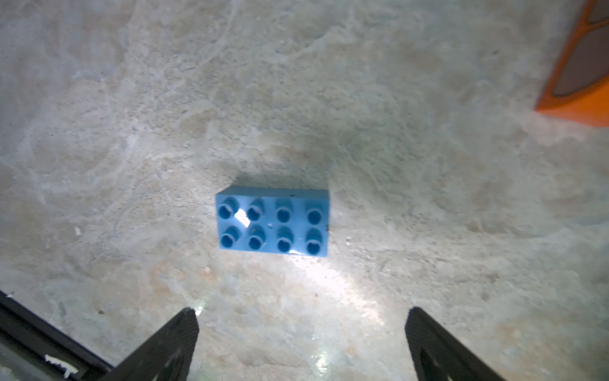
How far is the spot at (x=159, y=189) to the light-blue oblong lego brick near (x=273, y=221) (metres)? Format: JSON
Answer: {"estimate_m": 0.086}
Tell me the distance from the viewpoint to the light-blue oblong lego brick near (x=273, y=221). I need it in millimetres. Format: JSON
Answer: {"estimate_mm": 118}
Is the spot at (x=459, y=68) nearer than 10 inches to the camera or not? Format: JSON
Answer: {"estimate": true}
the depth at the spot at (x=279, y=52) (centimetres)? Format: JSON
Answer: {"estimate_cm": 11.6}
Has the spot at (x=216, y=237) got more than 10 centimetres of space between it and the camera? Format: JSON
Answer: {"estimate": true}
